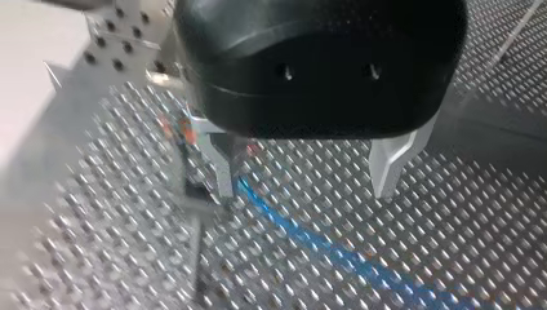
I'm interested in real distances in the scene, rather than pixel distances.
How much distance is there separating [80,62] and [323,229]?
0.985 feet

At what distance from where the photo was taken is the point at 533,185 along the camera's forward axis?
43.5 cm

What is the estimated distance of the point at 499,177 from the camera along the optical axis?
0.432 meters

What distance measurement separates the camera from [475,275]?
0.348 meters

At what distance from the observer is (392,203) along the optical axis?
14.94 inches

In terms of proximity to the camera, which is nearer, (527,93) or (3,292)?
(3,292)

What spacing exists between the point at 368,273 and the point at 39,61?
41.7cm

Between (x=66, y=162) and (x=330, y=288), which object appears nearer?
(x=330, y=288)

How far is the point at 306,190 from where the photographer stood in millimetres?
368

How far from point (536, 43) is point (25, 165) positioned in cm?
73.7

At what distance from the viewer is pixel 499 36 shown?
630 mm

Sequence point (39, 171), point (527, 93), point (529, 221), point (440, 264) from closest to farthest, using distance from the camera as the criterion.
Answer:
point (39, 171) → point (440, 264) → point (529, 221) → point (527, 93)

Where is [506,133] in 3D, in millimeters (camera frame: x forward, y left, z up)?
(481, -279, 41)

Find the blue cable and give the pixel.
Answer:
(310, 239)

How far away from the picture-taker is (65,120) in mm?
360

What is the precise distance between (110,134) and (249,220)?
152 millimetres

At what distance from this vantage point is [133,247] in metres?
0.303

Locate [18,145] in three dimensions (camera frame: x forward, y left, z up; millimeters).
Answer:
(335, 221, 19)
